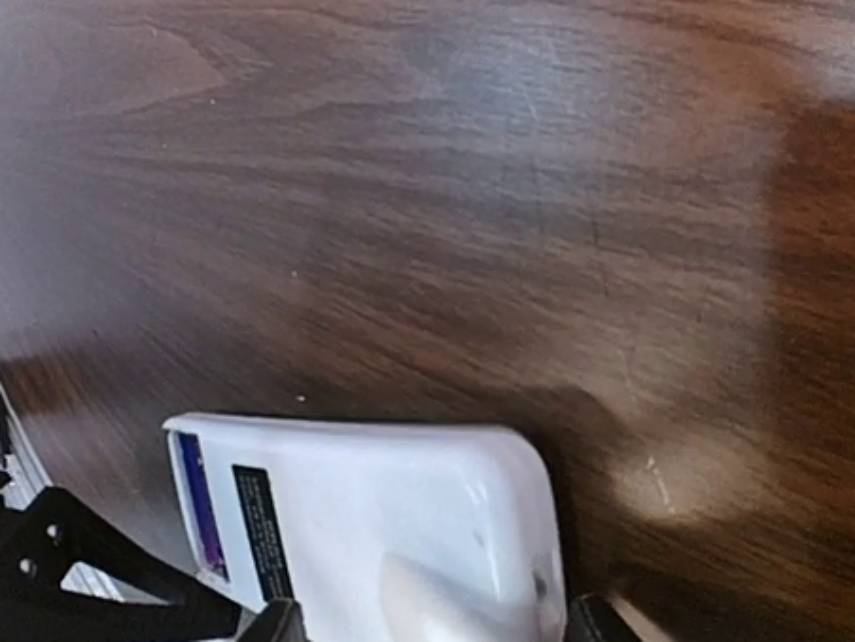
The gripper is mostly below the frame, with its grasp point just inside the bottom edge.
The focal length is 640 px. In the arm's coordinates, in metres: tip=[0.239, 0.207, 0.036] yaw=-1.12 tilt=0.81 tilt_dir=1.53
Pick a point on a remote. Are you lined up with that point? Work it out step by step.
Remote: at (379, 538)
Spot straight below the gripper: (468, 611)
Gap right in the picture ≈ -0.021 m
Gap up in the picture ≈ 0.008 m
Picture right, in the arm's axes = (cos(yaw), sin(yaw)) = (cos(-1.12), sin(-1.12)) = (0.436, -0.900)
Picture up, in the arm's axes = (-sin(yaw), cos(yaw)) = (0.900, 0.436)
Move = gap right × picture right + gap up × picture up = -0.021 × (0.436, -0.900) + 0.008 × (0.900, 0.436) = (-0.002, 0.022) m
Goal = tip + move = (0.239, 0.207) + (-0.002, 0.022) = (0.237, 0.229) m
Length of the move = √((-0.002)² + 0.022²) = 0.022 m
Lined up (within 0.02 m)? 0.022 ≥ 0.02, so no
